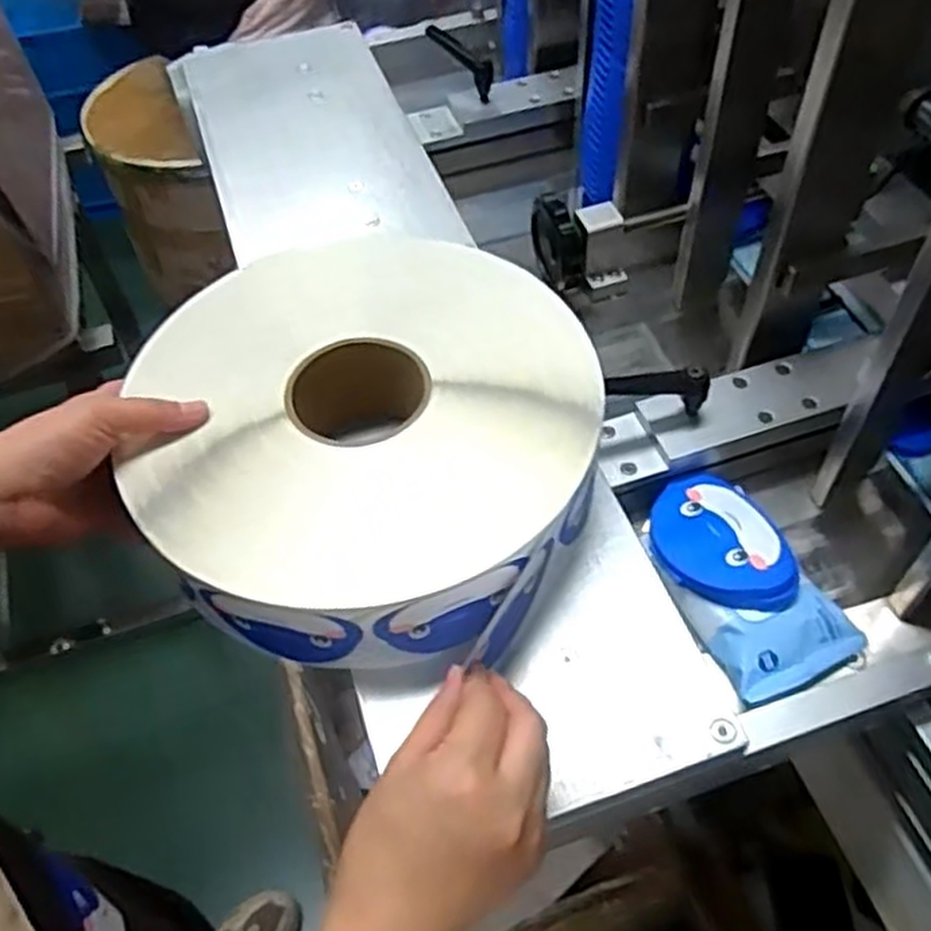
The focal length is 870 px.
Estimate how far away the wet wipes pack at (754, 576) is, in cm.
51.7
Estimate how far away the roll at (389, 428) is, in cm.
50.1
